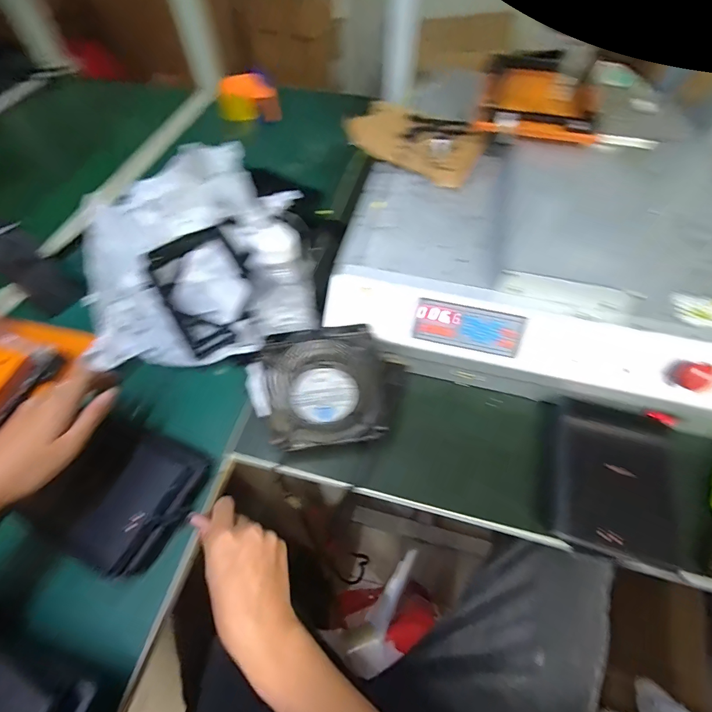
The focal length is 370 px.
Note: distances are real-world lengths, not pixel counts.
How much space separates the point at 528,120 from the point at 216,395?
51.5 centimetres

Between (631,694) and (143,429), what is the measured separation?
0.743 meters

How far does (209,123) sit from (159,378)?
0.650m

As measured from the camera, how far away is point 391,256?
42.2cm

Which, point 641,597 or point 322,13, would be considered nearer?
point 641,597

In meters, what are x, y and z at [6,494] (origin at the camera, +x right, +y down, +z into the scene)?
(-0.283, 0.113, 0.302)

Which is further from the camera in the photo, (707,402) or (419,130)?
(419,130)

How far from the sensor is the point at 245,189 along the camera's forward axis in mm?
510

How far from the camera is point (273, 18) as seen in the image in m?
1.836

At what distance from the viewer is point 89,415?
35.3 centimetres

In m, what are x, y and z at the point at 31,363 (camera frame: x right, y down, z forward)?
(-0.377, 0.009, 0.433)

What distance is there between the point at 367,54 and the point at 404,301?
2124mm

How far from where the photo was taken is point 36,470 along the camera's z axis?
317 mm

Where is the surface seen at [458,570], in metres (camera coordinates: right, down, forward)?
(0.244, 0.513, 0.892)

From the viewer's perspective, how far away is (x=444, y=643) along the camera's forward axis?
43.7cm

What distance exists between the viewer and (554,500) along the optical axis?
385 millimetres

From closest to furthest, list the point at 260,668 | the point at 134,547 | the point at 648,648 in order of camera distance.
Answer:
1. the point at 260,668
2. the point at 134,547
3. the point at 648,648

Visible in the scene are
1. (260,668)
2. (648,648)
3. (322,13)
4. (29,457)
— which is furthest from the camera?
(322,13)

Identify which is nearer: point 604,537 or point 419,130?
point 604,537

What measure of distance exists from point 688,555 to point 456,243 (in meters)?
0.376

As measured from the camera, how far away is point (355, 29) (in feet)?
6.008

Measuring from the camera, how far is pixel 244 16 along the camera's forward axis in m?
1.809

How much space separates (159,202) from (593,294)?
55.3 centimetres
